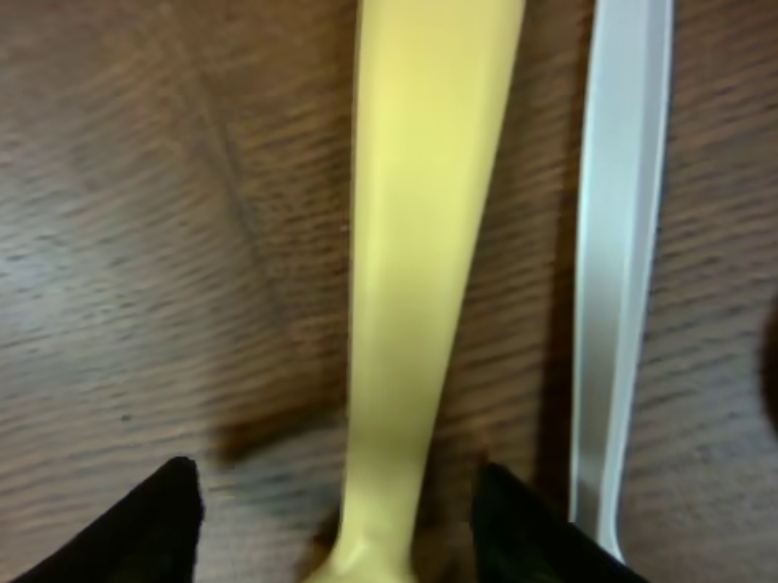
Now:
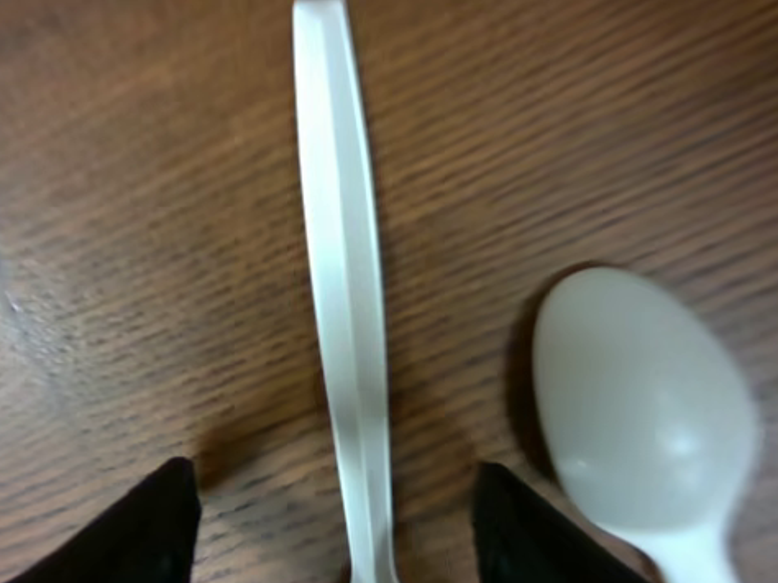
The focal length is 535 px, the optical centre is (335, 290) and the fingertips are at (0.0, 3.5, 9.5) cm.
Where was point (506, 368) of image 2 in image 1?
[771, 321]
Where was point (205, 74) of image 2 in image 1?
out of view
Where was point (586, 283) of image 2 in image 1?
out of view
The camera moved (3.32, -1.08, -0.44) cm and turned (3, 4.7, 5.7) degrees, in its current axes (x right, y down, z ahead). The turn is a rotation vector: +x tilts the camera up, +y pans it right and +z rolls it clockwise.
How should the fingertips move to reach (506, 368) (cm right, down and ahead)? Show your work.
Same point in image 1: (771, 321)
Lens distortion: small
With the camera's turn undone = (771, 321) rotated by (-3, -4.7, -5.7) degrees = (705, 308)
Disparity in x = 705 - 506 = 199 px
Pixels from centre = 705 - 335 = 370 px
Depth = (focal length * move right - pixels from centre * move ahead) / disparity = (535 * 3.32 - 370 * (-0.44)) / 199 = (1776.2 - (-162.8)) / 199 = 1939 / 199 = 9.7 cm
Right of the camera = (x - centre x) * depth / focal length = (506 - 335) * 9.7 / 535 = 3.1 cm
Down from the camera = (y - centre y) * depth / focal length = (368 - 290) * 9.7 / 535 = 1.4 cm
From the fingertips = (right, down, depth) - fingertips = (3.1, 1.4, 9.7) - (0.0, 3.5, 9.5) = (3.1, -2.1, 0.2) cm
Between the fingers? maybe
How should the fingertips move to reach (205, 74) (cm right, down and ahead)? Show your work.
Same point in image 1: out of view, so can't triangulate
Depth by eye ~ 8.6 cm
Right of the camera = (x - centre x) * depth / focal length = (205 - 335) * 8.6 / 535 = -2.1 cm
Down from the camera = (y - centre y) * depth / focal length = (74 - 290) * 8.6 / 535 = -3.5 cm
From the fingertips = (right, down, depth) - fingertips = (-2.1, -3.5, 8.6) - (0.0, 3.5, 9.5) = (-2.1, -7.0, -0.9) cm
Between the fingers? no
